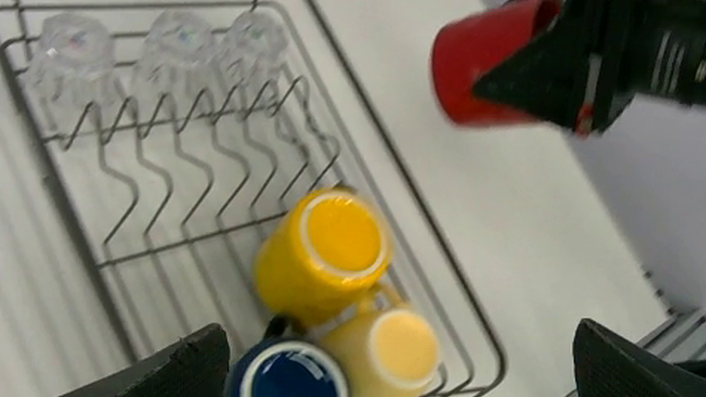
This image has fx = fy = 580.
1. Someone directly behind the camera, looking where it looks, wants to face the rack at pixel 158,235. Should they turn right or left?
Left.
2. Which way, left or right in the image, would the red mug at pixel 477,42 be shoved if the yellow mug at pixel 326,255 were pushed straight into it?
Right.
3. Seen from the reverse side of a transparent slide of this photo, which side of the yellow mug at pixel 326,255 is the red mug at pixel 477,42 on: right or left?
Left.
